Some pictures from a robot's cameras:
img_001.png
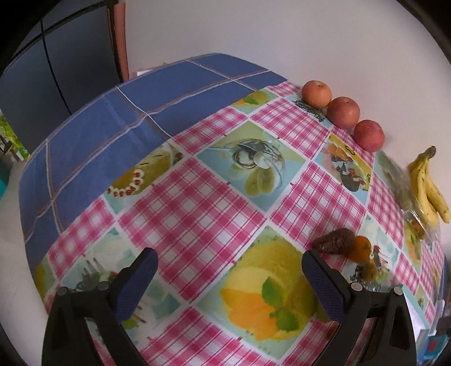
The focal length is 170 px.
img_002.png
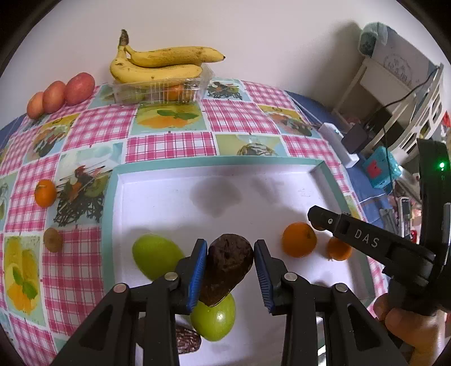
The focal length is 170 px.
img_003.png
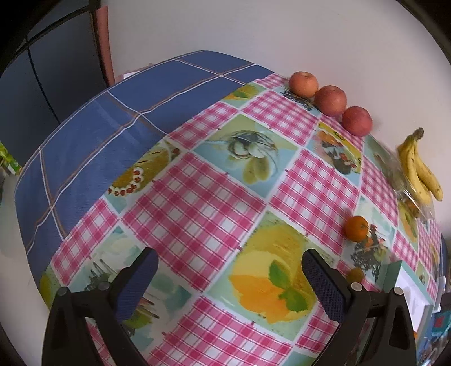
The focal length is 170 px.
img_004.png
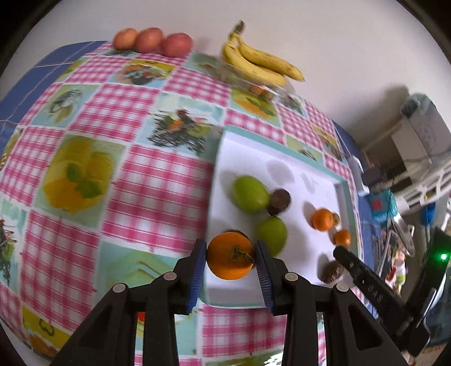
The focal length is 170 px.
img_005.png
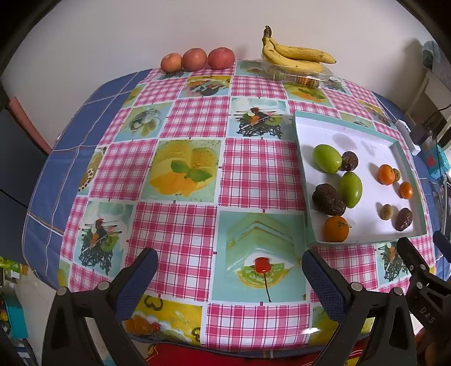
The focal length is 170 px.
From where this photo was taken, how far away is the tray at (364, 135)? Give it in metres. Around 0.271 meters
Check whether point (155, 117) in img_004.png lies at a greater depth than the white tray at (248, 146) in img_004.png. No
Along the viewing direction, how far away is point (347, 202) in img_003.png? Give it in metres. Around 0.220 meters
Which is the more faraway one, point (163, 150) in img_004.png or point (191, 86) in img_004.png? Point (191, 86) in img_004.png
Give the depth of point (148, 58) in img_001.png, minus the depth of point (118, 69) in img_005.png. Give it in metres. 0.207 meters
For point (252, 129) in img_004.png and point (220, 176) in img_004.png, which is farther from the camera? Point (252, 129) in img_004.png
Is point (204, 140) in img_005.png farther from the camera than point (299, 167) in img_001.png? Yes
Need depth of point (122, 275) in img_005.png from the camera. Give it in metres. Around 0.070 meters
